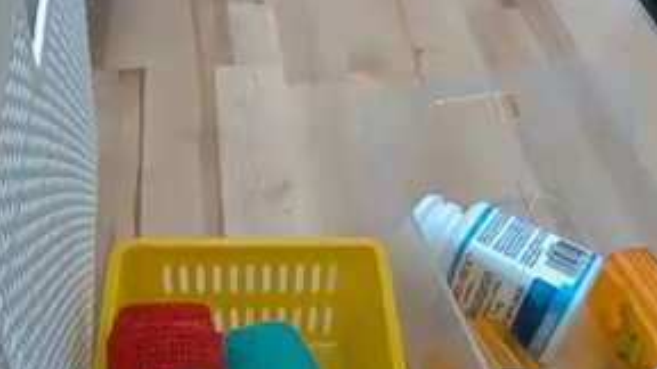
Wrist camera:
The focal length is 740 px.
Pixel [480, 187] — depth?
44.0cm
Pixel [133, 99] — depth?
47.3cm
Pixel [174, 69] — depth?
49.7cm
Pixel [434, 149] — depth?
46.2cm
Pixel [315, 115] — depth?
47.8cm
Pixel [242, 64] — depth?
50.7cm
